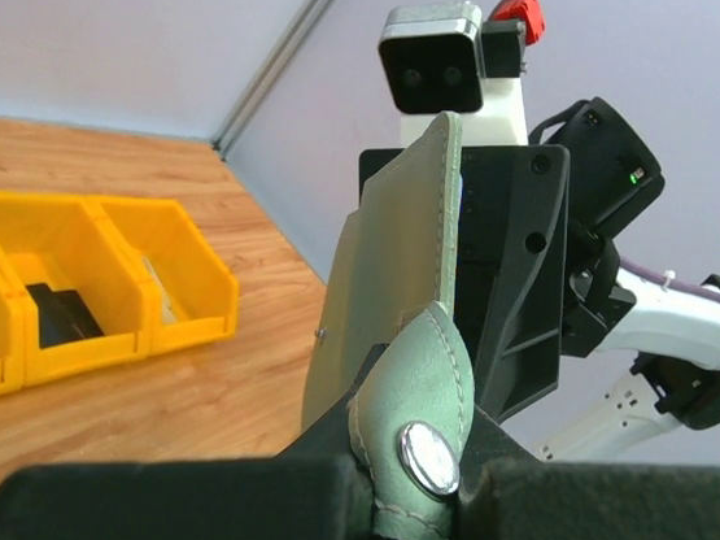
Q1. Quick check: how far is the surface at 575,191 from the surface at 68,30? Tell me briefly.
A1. The distance of the surface at 575,191 from the surface at 68,30 is about 0.709 m.

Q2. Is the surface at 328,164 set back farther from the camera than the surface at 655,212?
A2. Yes

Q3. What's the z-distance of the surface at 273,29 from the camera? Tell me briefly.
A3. The surface at 273,29 lies at roughly 0.987 m from the camera.

